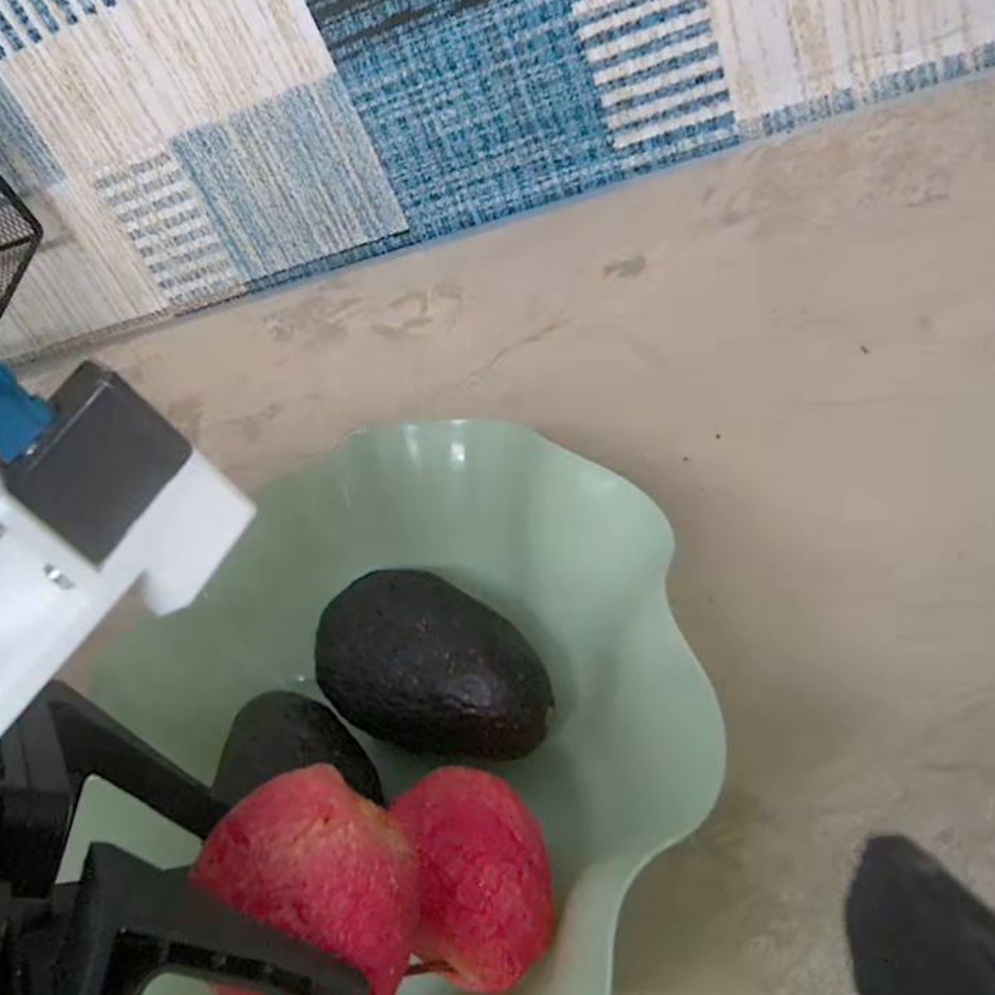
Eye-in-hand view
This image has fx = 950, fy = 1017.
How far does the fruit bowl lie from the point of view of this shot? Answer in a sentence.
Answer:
The depth is 35.5 centimetres.
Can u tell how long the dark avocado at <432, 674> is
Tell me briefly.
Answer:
8.7 centimetres or so.
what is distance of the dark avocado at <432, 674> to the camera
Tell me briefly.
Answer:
Depth: 31.4 centimetres.
